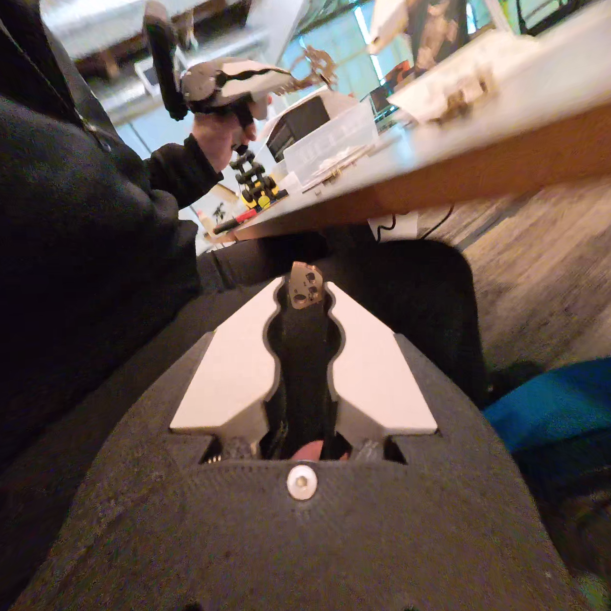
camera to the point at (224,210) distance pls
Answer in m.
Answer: 1.820
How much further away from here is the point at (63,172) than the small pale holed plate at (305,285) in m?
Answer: 0.037
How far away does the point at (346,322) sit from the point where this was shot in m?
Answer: 0.099
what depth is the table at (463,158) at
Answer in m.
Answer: 0.126
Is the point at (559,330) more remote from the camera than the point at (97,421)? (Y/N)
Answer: Y
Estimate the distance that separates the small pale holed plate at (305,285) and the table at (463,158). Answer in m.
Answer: 0.100
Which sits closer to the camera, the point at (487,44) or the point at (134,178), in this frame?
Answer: point at (134,178)
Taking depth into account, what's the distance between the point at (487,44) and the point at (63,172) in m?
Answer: 0.528
